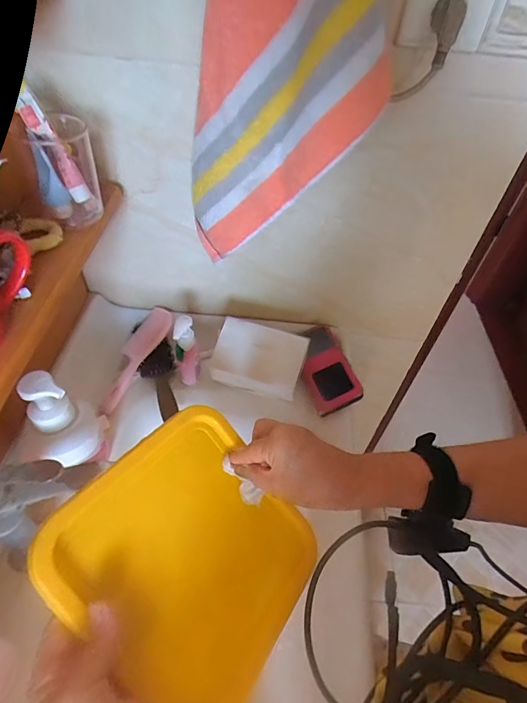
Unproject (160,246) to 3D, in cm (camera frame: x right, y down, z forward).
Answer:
(-16.8, -17.1, 67.0)

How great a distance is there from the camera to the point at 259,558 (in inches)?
16.74

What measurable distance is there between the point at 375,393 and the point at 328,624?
445 millimetres

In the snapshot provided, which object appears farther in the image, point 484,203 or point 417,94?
point 484,203

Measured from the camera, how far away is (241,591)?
0.398m

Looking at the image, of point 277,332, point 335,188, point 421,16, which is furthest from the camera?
point 277,332

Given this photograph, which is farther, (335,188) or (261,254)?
(261,254)

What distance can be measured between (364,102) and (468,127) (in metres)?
0.228

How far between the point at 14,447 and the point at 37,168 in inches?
12.89

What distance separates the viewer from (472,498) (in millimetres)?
352

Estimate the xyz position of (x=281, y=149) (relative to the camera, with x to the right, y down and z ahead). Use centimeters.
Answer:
(2.0, -22.7, 46.3)

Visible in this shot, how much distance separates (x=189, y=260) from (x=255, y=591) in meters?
0.496

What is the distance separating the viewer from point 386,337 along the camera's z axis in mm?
784

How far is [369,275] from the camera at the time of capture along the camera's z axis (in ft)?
2.243

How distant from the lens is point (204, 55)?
429mm

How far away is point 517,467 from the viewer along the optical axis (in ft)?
1.124

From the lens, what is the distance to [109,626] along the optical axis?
0.298 meters

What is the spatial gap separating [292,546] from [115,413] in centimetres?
35.4

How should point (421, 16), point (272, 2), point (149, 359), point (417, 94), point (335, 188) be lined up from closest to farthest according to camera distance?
point (272, 2) → point (421, 16) → point (417, 94) → point (335, 188) → point (149, 359)

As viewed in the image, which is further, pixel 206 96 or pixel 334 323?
pixel 334 323

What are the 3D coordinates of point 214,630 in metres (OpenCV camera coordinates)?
(-0.044, 0.251, 0.365)

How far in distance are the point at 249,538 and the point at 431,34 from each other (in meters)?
0.567

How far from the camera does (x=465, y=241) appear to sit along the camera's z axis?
2.053ft
